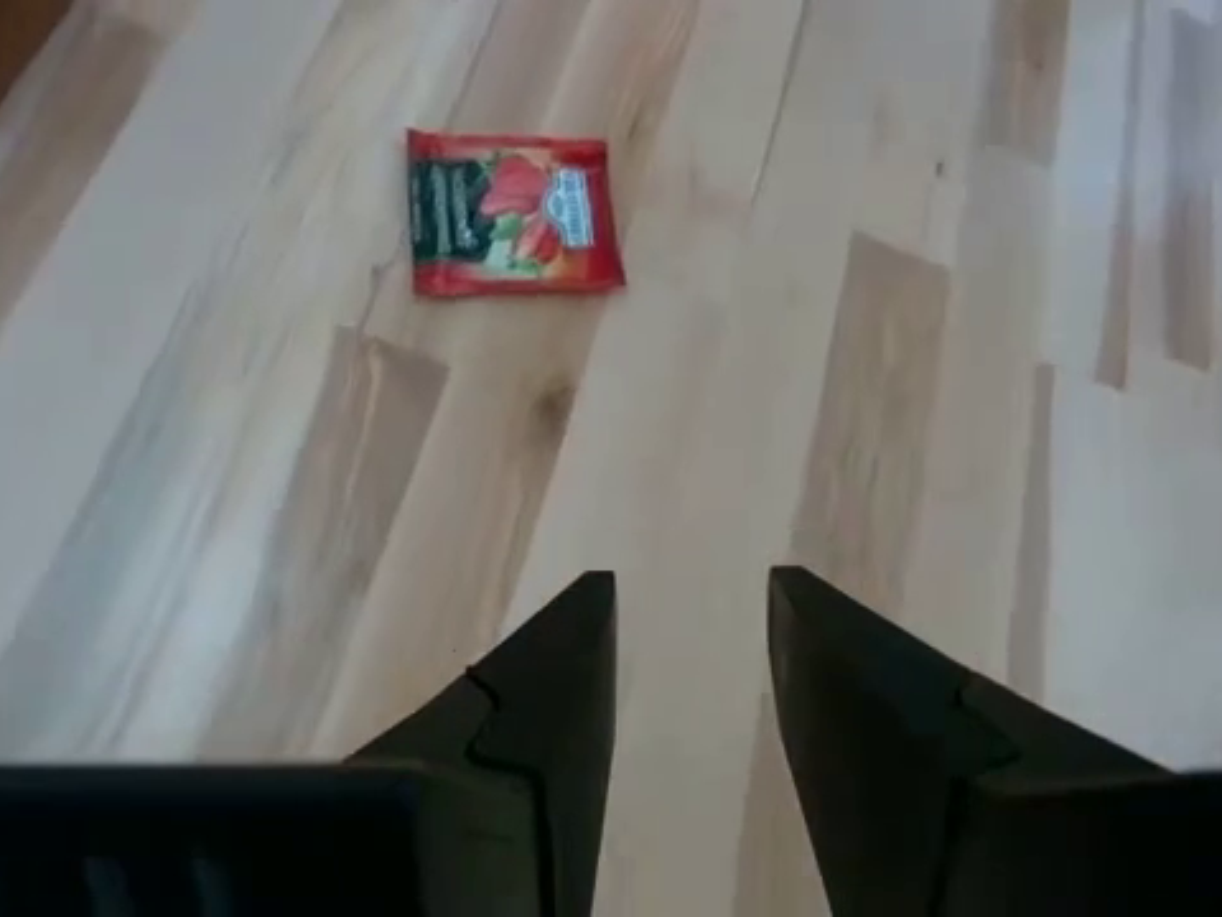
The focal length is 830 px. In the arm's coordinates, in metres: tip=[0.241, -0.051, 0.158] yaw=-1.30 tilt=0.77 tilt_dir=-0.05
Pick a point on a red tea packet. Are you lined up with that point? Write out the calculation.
Red tea packet: at (512, 233)
Where the gripper would land if it went straight down: (504, 714)
Offset right in the image: about -0.008 m
Offset up in the image: about 0.165 m
Image right, in the arm's axes = (cos(yaw), sin(yaw)) = (cos(-1.30), sin(-1.30)) = (0.267, -0.964)
Image up, in the arm's axes = (-sin(yaw), cos(yaw)) = (0.964, 0.267)
Move = offset right * image right + offset up * image up = -0.008 * (0.267, -0.964) + 0.165 * (0.964, 0.267) = (0.157, 0.052) m
Target = tip + move = (0.241, -0.051) + (0.157, 0.052) = (0.398, 0.001) m
Distance to move = sqrt(0.157^2 + 0.052^2) = 0.165 m
Lined up (within 0.02 m)? 0.165 >= 0.02, so no
